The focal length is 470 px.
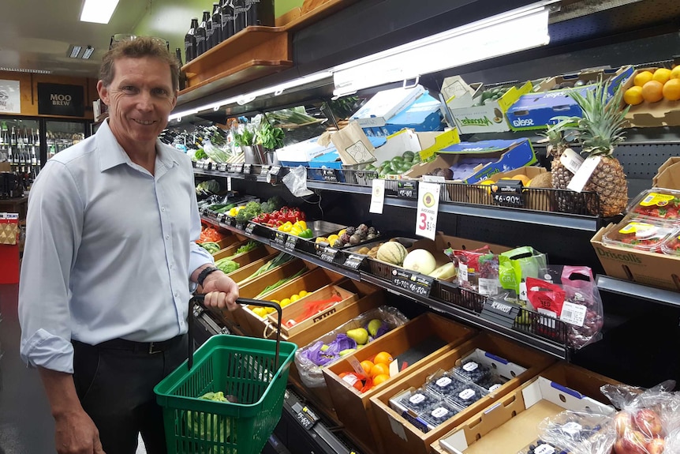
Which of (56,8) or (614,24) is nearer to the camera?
(614,24)

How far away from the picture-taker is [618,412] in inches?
57.4

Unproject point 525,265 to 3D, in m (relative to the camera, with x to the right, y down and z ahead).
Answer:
(0.63, 0.13, 1.61)

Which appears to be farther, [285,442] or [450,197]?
[285,442]

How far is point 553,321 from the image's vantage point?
137cm

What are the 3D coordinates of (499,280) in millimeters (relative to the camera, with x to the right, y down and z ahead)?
(550, 185, 1631)

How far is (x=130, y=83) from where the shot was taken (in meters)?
1.59

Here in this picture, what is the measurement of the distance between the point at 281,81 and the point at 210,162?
189cm

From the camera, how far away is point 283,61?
244cm

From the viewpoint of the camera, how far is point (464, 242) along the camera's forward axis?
230 cm

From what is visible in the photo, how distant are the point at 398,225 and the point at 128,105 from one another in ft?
5.82

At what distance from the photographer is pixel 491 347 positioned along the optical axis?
6.82ft

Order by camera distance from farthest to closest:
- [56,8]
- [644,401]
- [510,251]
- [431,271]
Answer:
1. [56,8]
2. [431,271]
3. [510,251]
4. [644,401]

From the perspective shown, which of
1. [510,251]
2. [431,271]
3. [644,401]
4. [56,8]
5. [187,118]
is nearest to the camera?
[644,401]

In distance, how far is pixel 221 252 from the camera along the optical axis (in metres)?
4.15

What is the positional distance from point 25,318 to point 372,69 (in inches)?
61.9

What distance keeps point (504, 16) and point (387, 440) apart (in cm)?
152

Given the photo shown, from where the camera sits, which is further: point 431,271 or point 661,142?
point 431,271

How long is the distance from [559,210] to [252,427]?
111cm

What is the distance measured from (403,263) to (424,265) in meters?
0.13

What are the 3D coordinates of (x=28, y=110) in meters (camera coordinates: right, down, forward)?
(-7.25, -2.71, 11.00)

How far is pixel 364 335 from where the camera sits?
250 cm

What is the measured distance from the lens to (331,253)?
242cm
